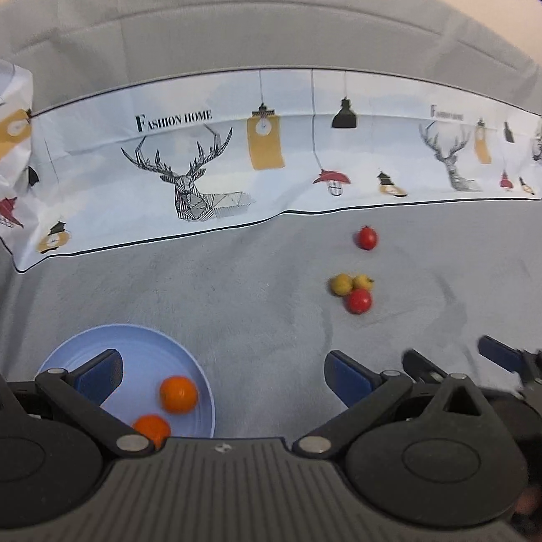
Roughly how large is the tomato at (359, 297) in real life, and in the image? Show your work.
Actual size ≈ 3.1 cm
Edge pixels: (359, 288), (359, 314)
Size in the image = 314 - 288 = 26 px
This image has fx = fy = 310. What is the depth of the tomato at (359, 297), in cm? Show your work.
Depth = focal length × actual size / size in the image = 310 × 3.1 / 26 = 37.0 cm
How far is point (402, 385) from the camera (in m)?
0.082
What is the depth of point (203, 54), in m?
0.401
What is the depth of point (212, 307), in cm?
36.7
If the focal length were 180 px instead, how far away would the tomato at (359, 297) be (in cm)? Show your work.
Depth = focal length × actual size / size in the image = 180 × 3.1 / 26 = 21.5 cm
